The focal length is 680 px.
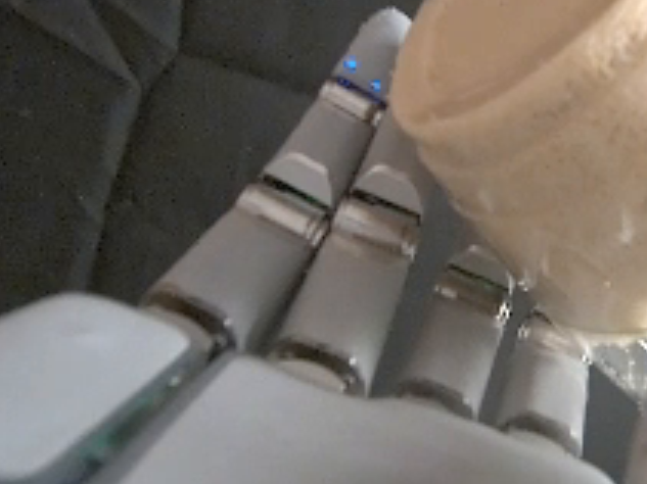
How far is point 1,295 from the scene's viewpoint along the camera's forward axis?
0.528 meters

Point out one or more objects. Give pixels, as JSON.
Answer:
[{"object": "pale brown mass", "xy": [574, 62]}]

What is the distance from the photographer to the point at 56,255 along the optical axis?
52.4 cm

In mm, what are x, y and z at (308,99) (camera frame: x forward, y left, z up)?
(510, 6, 95)

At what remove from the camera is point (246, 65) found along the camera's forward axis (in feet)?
1.665

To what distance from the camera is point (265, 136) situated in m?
0.513

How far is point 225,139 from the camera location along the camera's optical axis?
51.4cm

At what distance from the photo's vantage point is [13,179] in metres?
0.518

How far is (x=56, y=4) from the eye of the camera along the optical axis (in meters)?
0.504

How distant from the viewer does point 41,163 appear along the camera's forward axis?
51.7cm
